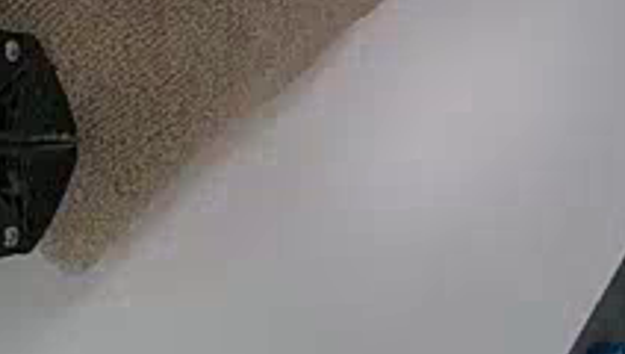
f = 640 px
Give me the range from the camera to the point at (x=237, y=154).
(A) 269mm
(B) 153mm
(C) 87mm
A
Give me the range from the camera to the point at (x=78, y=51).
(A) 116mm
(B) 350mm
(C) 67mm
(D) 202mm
D
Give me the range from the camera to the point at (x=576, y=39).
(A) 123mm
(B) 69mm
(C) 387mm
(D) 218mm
C
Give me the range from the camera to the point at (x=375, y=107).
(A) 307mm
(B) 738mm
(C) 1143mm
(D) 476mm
A
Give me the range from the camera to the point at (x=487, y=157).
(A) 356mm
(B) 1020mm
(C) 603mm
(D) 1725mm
A
